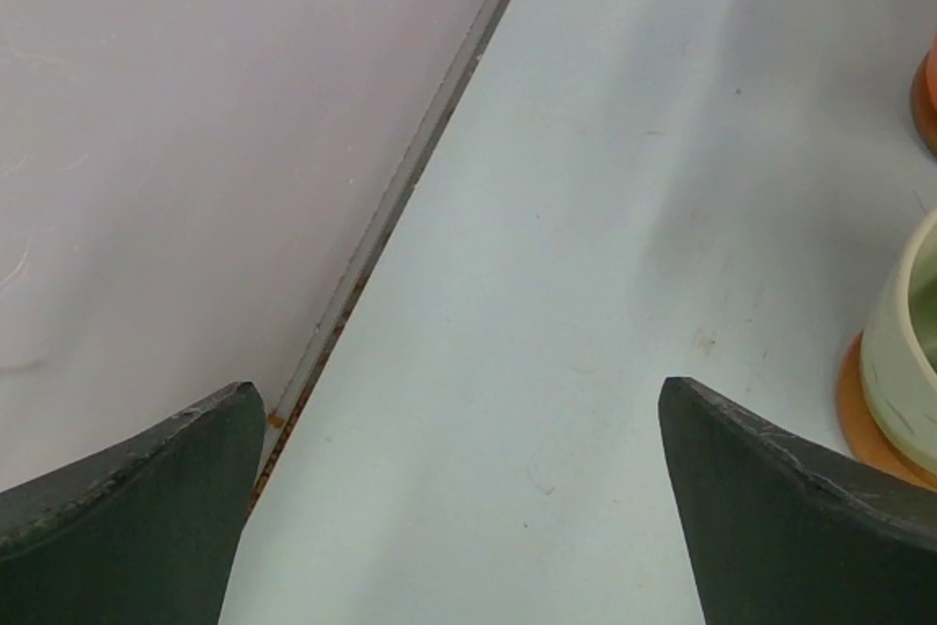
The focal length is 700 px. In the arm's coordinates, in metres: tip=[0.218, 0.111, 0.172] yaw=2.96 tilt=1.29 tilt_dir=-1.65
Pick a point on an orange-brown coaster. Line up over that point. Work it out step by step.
Orange-brown coaster: pixel (865, 438)
Where the gripper would land: (597, 501)
Gap right in the image ≈ 0.104 m
Gap up in the image ≈ 0.017 m
Image right, in the arm's axes = (cos(yaw), sin(yaw)) = (cos(2.96), sin(2.96)) = (-0.984, 0.181)
Image up, in the arm's axes = (-sin(yaw), cos(yaw)) = (-0.181, -0.984)
Move = gap right × image right + gap up × image up = 0.104 × (-0.984, 0.181) + 0.017 × (-0.181, -0.984) = (-0.105, 0.002) m
New position = tip + move = (0.218, 0.111) + (-0.105, 0.002) = (0.113, 0.113) m
Distance to move = √((-0.105)² + 0.002²) = 0.105 m
Lined up before the move (within 0.02 m)? 0.105 ≥ 0.02, so no
